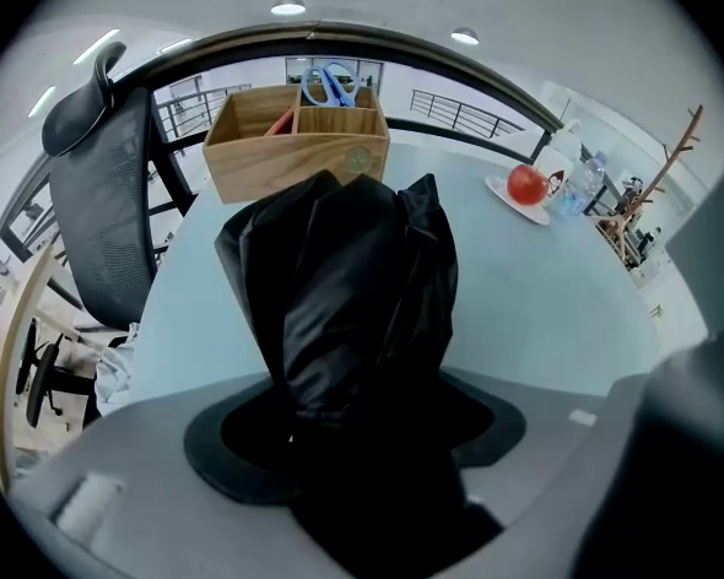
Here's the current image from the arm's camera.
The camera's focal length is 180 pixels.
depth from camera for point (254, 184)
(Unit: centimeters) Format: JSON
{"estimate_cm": 16.7}
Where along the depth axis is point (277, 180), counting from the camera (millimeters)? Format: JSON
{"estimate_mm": 171}
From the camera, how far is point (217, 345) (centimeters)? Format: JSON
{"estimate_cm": 11.0}
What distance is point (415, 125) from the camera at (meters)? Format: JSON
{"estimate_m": 0.418}
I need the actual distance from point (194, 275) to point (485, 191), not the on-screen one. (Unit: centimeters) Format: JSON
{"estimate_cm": 43.4}
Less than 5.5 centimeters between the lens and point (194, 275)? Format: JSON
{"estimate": false}
